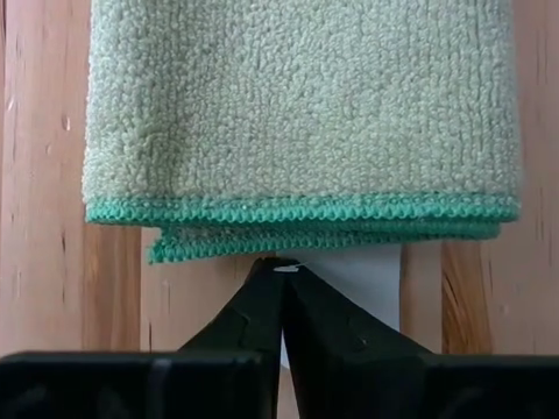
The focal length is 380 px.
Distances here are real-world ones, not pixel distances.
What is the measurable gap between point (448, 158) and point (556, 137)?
4.4 centimetres

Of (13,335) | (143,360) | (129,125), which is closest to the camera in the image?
(143,360)

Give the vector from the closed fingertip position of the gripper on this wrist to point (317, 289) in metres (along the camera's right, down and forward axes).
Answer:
(0.006, -0.003, -0.027)

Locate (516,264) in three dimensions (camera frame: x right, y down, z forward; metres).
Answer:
(0.061, 0.014, 0.101)

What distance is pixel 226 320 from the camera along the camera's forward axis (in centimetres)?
6.7

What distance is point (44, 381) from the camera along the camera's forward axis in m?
0.032

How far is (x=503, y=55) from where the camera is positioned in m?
0.080

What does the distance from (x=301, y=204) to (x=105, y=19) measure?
0.056m

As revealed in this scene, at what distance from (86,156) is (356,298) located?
74 mm

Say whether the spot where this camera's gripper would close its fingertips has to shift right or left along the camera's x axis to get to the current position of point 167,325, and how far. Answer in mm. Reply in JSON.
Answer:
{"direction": "left", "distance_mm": 33}

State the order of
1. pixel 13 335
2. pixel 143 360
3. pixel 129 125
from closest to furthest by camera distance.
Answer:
1. pixel 143 360
2. pixel 129 125
3. pixel 13 335

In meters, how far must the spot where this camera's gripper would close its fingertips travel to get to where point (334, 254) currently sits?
0.017

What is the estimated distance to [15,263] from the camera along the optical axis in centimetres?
9.9

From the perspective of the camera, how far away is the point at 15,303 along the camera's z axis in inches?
3.88

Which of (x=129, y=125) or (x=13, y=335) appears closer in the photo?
(x=129, y=125)

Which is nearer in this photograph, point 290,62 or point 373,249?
point 290,62

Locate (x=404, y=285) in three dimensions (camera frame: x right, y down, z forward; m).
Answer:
(0.033, 0.020, 0.101)

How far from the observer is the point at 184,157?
7.9cm

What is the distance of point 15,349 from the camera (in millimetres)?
98

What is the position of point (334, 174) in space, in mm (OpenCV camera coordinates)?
(11, -7, 80)

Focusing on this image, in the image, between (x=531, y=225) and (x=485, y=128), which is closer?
(x=485, y=128)

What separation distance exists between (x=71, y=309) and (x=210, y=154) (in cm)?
6.1

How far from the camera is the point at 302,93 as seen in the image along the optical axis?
0.264 ft

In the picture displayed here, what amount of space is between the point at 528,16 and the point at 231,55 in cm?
7.9

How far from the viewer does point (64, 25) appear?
100 mm

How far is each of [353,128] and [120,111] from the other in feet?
0.158
